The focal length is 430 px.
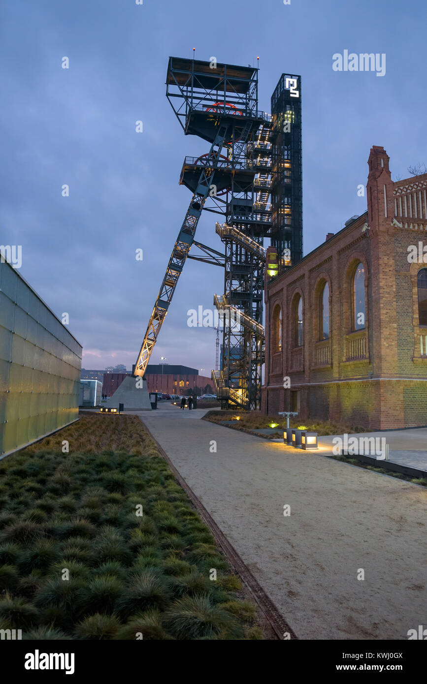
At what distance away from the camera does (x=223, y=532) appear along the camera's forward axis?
5422 millimetres

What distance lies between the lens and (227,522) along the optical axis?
5.84 meters

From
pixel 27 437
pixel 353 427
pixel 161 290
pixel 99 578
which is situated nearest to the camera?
pixel 99 578

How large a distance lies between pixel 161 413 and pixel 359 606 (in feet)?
105

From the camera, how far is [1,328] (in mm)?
9531

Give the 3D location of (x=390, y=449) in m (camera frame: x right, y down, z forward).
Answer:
(5.07, 3.08, 12.24)

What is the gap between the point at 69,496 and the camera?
6637mm

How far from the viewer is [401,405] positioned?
16875mm

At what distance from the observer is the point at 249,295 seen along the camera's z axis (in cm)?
4388

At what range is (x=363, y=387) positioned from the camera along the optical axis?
727 inches

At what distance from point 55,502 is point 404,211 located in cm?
1750

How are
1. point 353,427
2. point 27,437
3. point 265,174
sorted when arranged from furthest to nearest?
1. point 265,174
2. point 353,427
3. point 27,437

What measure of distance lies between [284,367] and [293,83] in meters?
42.0

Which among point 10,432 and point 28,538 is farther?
point 10,432

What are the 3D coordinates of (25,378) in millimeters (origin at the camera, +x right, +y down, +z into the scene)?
(-5215, 1017, 11859)

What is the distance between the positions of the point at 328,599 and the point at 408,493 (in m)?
4.58

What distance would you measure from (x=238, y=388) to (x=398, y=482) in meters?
33.9

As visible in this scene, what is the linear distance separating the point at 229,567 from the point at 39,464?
5826 mm

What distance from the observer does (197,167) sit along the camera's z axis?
4400 centimetres

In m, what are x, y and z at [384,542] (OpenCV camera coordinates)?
(2.01, 2.36, 5.02)

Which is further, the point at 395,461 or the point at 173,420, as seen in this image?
the point at 173,420

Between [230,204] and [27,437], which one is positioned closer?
[27,437]

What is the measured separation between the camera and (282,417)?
25078 mm
